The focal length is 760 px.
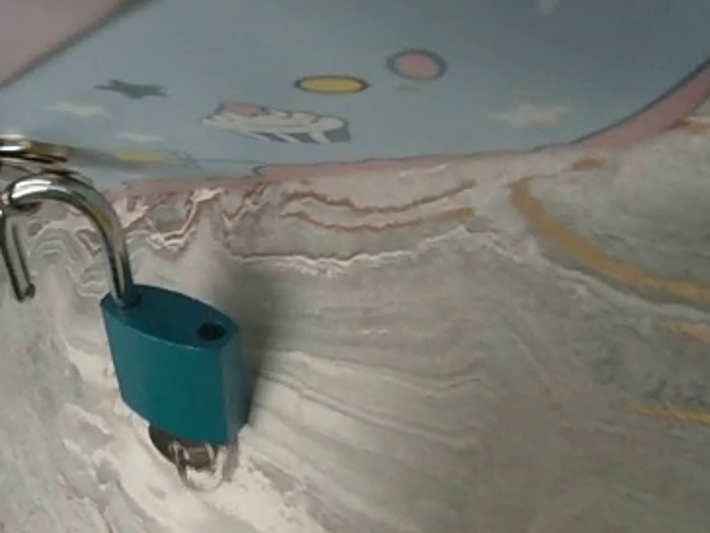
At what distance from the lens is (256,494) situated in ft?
0.432

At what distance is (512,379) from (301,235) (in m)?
0.049

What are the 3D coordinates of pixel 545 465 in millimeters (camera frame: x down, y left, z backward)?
(23, -22, -89)

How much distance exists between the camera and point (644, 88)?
0.263 ft

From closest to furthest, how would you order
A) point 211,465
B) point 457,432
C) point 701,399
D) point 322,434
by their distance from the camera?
point 701,399, point 457,432, point 322,434, point 211,465

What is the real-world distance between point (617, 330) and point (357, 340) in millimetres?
42

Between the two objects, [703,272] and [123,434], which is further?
[123,434]

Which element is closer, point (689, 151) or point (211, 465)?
point (689, 151)

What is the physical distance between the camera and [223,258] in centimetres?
14.7

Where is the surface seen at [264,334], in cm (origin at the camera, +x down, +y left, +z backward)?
(1.2, 1.6, -13.5)

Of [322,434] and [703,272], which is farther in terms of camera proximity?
[322,434]

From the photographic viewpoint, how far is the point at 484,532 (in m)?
0.094

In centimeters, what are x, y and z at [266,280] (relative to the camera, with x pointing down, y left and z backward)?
(0.3, 1.6, -13.5)

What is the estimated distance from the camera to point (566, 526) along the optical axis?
0.281 ft

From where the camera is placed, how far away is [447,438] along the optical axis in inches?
3.94

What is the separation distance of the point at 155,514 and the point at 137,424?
0.071ft

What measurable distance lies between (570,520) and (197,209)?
9.9 cm

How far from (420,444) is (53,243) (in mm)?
159

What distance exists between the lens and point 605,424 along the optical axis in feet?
0.275

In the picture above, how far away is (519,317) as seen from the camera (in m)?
0.094

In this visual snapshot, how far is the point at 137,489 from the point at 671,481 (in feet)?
0.410

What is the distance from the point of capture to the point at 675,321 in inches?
3.13

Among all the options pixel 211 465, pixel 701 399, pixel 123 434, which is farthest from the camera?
pixel 123 434
